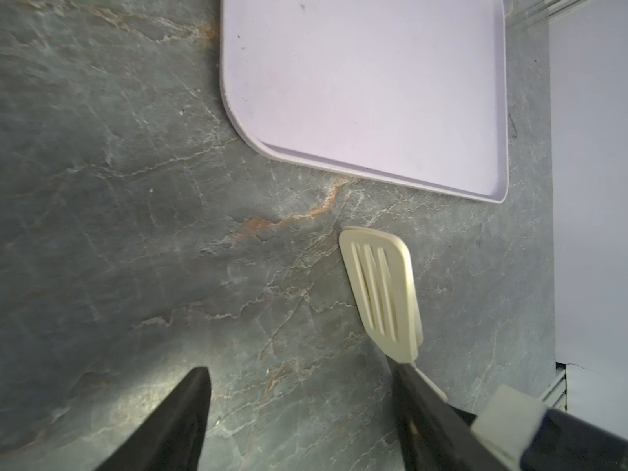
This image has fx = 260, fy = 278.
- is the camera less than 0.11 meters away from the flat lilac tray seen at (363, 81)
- no
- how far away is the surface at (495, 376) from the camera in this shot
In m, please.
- Approximately 0.363 meters.
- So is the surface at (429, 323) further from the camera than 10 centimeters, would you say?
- yes
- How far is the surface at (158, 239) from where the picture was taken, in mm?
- About 120 millimeters from the camera.
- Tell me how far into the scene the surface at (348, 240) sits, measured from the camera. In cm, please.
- Roughly 18.4 centimeters from the viewpoint.
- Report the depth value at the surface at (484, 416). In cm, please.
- It's 12.9 centimeters away.
